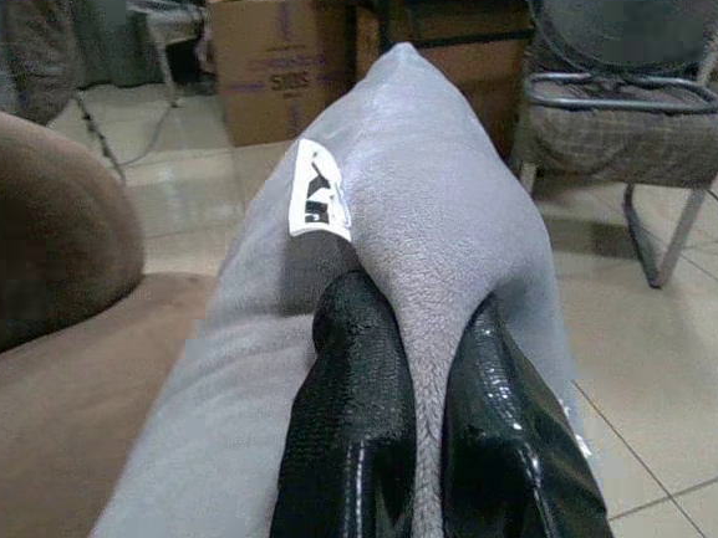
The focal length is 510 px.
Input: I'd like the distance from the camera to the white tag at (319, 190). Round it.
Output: The white tag at (319, 190) sits about 4 inches away.
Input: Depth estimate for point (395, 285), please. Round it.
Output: Point (395, 285) sits about 3 inches away.
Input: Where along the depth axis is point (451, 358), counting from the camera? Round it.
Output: Looks like 3 inches.
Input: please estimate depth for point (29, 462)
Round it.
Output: Its depth is about 18 inches.
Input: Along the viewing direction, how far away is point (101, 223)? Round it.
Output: Approximately 24 inches.
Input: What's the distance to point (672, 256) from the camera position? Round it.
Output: 46 inches from the camera.
